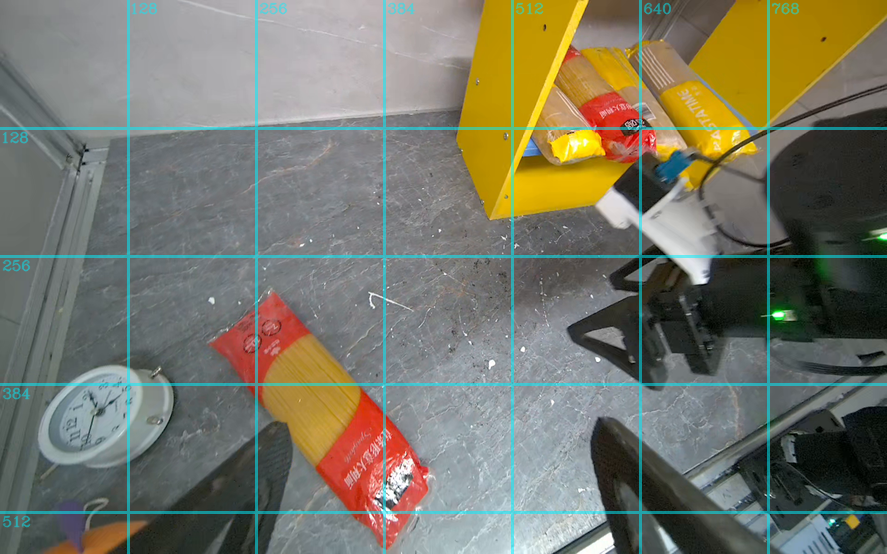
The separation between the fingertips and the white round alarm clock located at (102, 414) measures 40.0 cm.
